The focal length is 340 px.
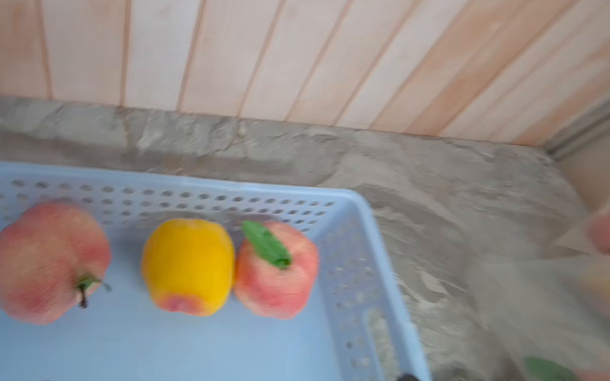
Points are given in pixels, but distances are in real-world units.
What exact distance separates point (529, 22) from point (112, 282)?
525 millimetres

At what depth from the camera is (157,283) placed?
230 mm

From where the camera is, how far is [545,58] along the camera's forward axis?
20.94 inches

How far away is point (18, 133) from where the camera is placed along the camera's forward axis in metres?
0.273

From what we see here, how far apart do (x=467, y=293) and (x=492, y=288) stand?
4.4cm

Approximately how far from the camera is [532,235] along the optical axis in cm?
57.2

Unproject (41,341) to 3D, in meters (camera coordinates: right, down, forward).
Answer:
(-0.190, 0.103, 0.208)

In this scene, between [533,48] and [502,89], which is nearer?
[533,48]

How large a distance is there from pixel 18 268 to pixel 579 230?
2.103 ft

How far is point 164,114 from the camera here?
36.6cm

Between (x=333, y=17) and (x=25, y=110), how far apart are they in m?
0.324

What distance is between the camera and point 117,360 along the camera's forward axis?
0.746ft

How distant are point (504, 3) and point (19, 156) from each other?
20.48 inches

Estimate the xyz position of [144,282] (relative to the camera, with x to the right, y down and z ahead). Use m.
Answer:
(-0.137, 0.073, 0.265)

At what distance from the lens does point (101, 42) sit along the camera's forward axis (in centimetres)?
28.2

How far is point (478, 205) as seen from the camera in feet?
1.805

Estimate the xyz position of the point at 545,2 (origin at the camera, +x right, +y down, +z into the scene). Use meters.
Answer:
(0.252, -0.193, 0.451)

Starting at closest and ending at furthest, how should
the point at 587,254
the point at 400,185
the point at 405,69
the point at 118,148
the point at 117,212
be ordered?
the point at 117,212 → the point at 118,148 → the point at 405,69 → the point at 400,185 → the point at 587,254

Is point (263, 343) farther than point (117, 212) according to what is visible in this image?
Yes

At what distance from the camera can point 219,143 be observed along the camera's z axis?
15.06 inches

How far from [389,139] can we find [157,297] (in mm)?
401

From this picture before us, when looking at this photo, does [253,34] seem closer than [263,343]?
No

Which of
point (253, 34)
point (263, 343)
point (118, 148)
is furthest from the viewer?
point (253, 34)
